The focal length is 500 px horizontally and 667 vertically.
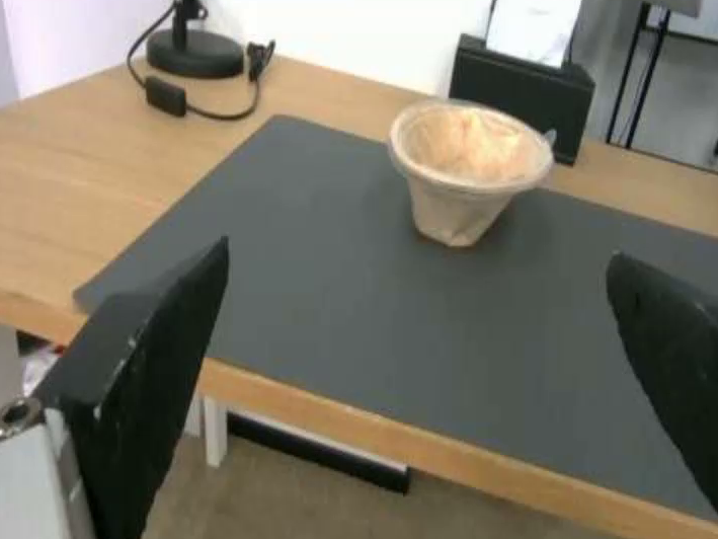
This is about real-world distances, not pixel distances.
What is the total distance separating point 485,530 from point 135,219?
1.11 m

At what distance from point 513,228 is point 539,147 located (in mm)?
68

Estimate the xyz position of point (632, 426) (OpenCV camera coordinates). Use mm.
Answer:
(186, 80, 327)

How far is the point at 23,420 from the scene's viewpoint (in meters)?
0.08

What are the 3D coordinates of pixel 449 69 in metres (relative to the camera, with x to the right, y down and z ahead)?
(0.159, -0.265, 0.866)

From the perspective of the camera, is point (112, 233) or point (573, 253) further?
point (573, 253)

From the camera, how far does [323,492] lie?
1.27m

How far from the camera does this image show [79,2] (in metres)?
0.95

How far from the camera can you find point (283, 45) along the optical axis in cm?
92.1

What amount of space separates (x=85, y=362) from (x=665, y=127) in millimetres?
3190

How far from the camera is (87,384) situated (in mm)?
83

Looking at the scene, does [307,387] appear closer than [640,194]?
Yes

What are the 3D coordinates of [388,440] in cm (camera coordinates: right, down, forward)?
(1.8, 8.0, 30.8)

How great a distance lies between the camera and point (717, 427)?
89mm

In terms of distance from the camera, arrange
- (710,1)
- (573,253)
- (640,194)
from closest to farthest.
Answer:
(573,253) → (640,194) → (710,1)

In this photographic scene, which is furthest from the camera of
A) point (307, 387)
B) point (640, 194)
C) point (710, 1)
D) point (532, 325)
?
point (710, 1)

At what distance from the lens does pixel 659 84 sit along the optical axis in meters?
2.62

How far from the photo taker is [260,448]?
134.4 centimetres

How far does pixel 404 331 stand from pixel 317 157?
0.853 ft

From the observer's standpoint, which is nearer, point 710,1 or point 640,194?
point 640,194

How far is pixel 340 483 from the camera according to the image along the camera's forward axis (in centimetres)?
129.5

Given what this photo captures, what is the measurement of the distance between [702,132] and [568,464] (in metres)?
3.01

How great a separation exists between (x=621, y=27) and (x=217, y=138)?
2804 mm
